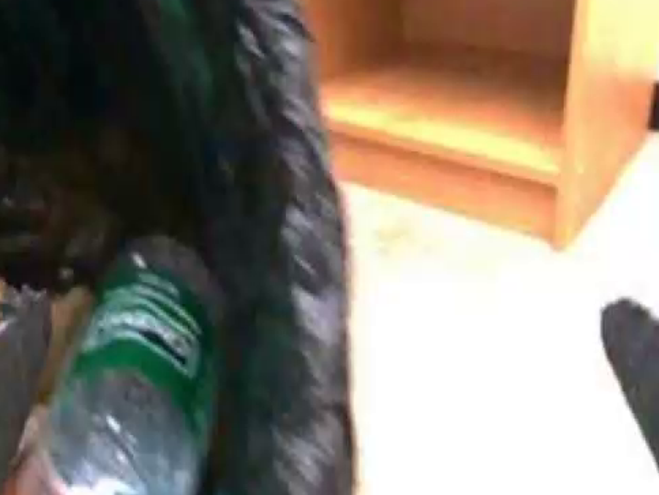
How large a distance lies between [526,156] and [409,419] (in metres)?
0.308

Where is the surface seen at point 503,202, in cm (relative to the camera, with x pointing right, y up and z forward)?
(19.5, 3.6, 78.1)

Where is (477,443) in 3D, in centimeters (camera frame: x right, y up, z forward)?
(11.7, -11.9, 53.7)

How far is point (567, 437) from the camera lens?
1.773 ft

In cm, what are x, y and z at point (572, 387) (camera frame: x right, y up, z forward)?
(20.6, -9.1, 58.2)

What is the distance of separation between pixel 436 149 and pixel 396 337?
22.8 centimetres

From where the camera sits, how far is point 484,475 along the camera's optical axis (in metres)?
0.512

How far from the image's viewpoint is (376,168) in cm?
87.5

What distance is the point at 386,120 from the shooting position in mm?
874

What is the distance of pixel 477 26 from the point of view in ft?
3.494

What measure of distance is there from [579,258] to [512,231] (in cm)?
7.9

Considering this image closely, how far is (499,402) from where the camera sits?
1.885ft

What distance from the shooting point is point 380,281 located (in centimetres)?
72.4

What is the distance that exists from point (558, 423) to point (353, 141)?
0.424 m

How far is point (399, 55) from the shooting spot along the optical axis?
42.33 inches

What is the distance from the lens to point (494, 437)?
54.4cm

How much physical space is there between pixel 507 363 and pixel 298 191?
512 mm

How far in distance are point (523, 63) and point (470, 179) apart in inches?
10.14
